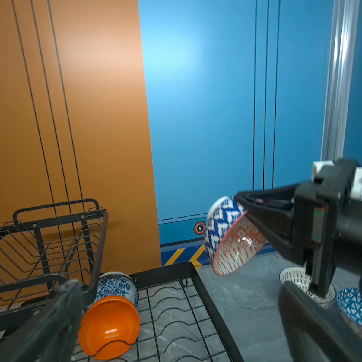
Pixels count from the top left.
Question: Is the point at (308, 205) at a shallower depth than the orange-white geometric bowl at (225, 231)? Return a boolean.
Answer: true

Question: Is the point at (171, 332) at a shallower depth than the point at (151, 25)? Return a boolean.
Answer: true

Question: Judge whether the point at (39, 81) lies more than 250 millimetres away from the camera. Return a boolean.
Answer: true

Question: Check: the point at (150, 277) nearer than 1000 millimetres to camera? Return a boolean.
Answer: true

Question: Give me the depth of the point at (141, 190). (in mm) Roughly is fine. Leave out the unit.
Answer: 597

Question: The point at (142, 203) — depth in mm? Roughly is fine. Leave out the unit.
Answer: 606

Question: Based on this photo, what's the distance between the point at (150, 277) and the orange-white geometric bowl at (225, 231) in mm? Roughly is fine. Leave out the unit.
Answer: 400

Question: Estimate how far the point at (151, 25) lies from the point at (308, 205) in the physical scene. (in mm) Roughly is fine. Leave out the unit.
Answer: 552

